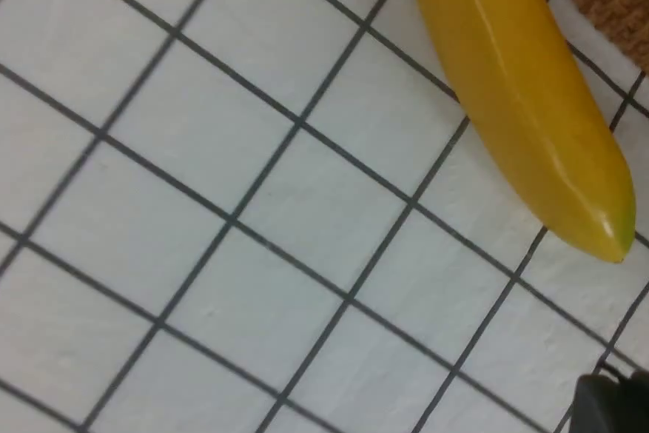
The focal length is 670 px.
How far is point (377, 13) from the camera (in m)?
0.237
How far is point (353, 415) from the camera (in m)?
0.234
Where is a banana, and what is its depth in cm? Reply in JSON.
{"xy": [530, 121], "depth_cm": 21.6}
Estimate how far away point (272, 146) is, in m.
0.227
